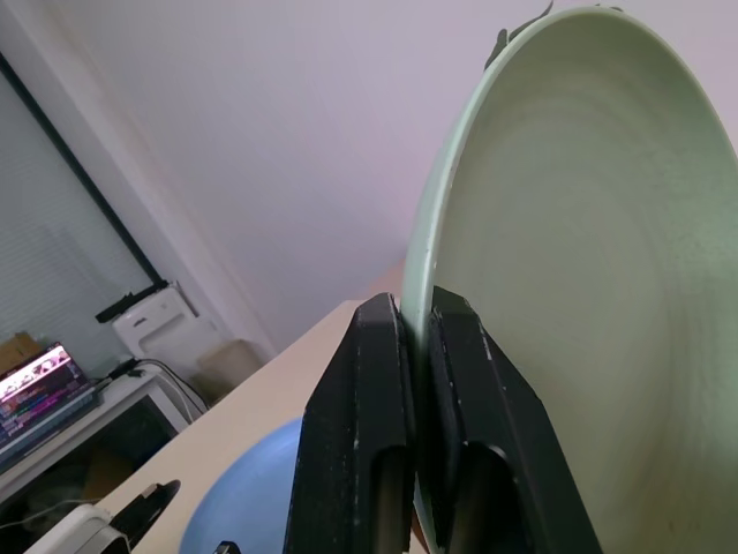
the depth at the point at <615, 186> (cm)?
Around 15.8 cm

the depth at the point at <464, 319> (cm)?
Around 7.5 cm

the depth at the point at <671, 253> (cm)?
Around 17.6 cm

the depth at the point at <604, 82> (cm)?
Around 13.8 cm

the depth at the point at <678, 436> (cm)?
Around 16.6 cm

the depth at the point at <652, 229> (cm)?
Around 17.1 cm

